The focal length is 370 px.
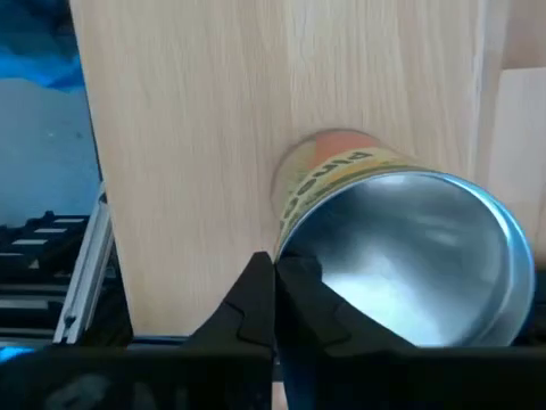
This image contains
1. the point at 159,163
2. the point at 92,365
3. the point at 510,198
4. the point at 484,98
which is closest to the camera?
the point at 92,365

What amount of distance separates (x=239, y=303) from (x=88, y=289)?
0.910 feet

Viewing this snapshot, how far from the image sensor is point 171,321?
0.23 metres

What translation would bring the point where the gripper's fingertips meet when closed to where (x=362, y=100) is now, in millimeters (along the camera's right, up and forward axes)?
(42, 69, 73)

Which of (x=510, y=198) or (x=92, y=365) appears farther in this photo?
(x=510, y=198)

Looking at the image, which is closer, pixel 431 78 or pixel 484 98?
pixel 431 78

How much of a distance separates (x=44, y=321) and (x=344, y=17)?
0.42 meters

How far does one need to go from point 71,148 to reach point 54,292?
95.2 cm

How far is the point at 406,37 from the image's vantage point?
0.566ft

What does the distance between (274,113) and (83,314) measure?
0.767 ft

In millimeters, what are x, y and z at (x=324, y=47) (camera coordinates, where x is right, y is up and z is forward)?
(24, 74, 176)

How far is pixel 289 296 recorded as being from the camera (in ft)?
0.26

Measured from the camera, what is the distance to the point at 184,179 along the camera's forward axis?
200mm

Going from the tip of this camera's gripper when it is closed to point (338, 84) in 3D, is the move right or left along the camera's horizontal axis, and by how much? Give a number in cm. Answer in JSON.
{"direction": "right", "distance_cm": 3.0}

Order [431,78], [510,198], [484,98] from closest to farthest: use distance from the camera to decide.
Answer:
[431,78], [484,98], [510,198]

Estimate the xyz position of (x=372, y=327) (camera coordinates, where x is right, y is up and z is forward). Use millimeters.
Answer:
(16, -20, 63)

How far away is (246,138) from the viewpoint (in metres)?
0.19

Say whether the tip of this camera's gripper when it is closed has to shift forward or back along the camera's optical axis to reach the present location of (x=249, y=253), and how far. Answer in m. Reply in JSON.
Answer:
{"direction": "forward", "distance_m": 0.102}

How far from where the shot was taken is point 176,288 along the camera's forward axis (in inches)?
8.75

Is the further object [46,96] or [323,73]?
[46,96]

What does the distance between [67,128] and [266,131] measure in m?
1.19

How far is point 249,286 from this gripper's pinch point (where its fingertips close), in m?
0.03

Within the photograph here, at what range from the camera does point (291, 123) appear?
187 millimetres

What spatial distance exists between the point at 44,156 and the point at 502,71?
1299 millimetres

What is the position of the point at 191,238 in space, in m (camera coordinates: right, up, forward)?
(-0.048, -0.019, 0.211)

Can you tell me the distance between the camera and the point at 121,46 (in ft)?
0.59

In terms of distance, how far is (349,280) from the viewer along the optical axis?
0.12 metres
